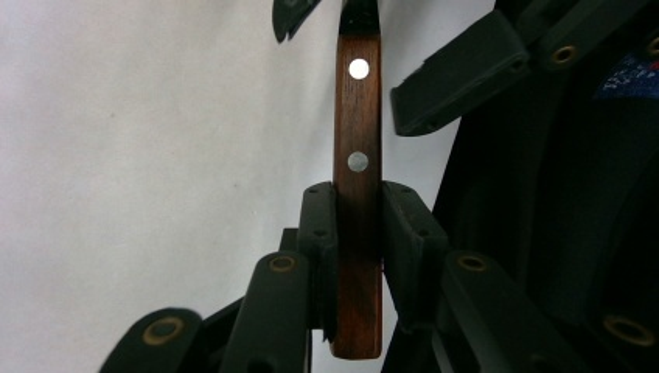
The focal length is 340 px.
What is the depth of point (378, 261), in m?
0.090
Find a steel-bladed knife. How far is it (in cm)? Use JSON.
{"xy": [358, 193], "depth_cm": 8.8}
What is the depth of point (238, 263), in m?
0.145
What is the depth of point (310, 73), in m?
0.147
